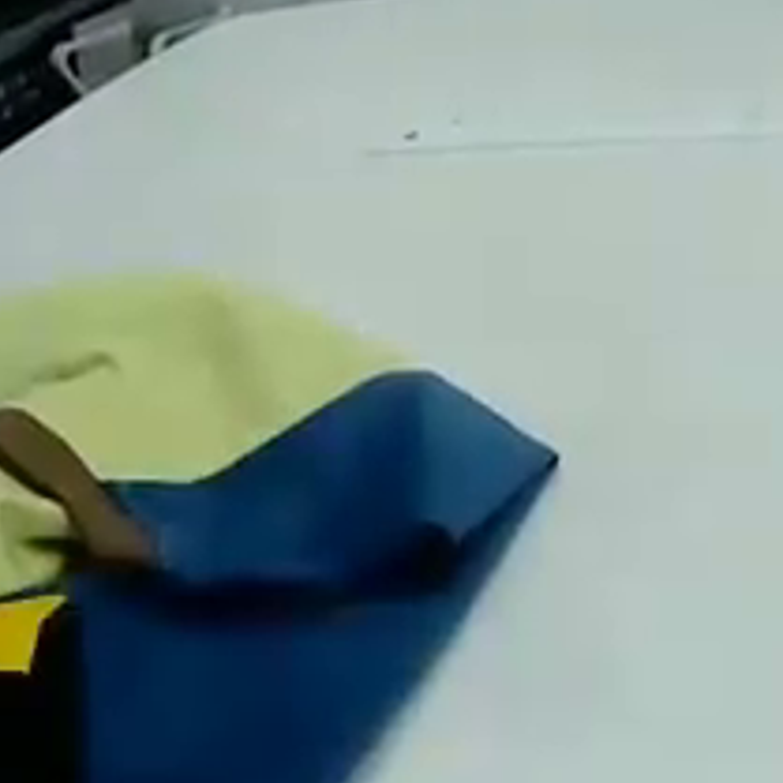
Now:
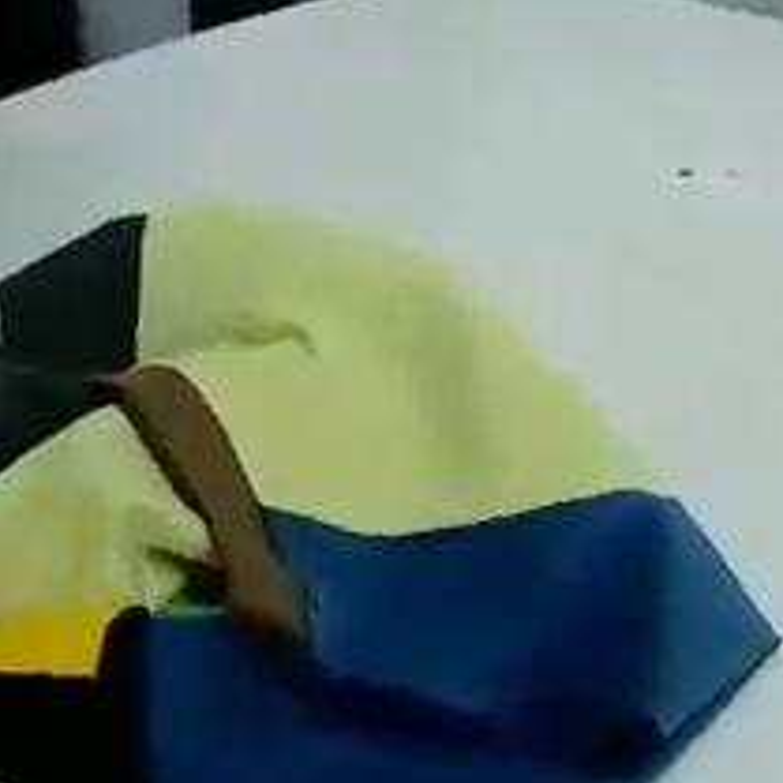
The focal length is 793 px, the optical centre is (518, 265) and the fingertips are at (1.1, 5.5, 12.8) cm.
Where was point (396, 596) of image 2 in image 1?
[225, 513]
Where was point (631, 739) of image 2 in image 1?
[432, 552]
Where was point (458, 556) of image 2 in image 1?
[263, 466]
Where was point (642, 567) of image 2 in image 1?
[406, 424]
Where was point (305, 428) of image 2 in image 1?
[125, 421]
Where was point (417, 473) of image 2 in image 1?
[222, 422]
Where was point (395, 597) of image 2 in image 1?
[224, 514]
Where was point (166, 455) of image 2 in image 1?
[20, 469]
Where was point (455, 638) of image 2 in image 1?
[277, 527]
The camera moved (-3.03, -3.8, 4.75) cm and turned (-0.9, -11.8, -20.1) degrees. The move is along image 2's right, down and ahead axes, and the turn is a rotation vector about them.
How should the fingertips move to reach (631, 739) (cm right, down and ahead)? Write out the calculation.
Same point in image 1: (432, 552)
Lens distortion: too large to triangulate
Estimated depth ≈ 15.8 cm
Right of the camera ≈ 2.6 cm
Down from the camera ≈ 10.9 cm
From the fingertips = (right, down, depth) − fingertips = (2.6, 10.9, 15.8) − (1.1, 5.5, 12.8) = (1.5, 5.4, 3.0) cm
Would closing now pinch that exact spot? no
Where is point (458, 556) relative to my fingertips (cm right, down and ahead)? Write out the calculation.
Same point in image 1: (263, 466)
Lens distortion: significant, but it mostly cancels in the depth
Corrected for the turn = (263, 466) rotated by (0.9, 11.8, 20.1) degrees = (384, 376)
Parallax in y = 376 − 556 = -180 px
Pixels from centre = 376 − 265 = 111 px
Depth = (focal length × move down − pixels from centre × move ahead) ÷ parallax = (793 × (-3.8) − 111 × 4.75) ÷ (-180) = (-3013.4 − 527.25) ÷ (-180) = -3540.65 ÷ (-180) = 19.7 cm
Right of the camera ≈ -1.5 cm
Down from the camera ≈ 7.6 cm
From the fingertips = (right, down, depth) − fingertips = (-1.5, 7.6, 19.7) − (1.1, 5.5, 12.8) = (-2.6, 2.1, 6.9) cm
Would closing now pinch that exact spot? no
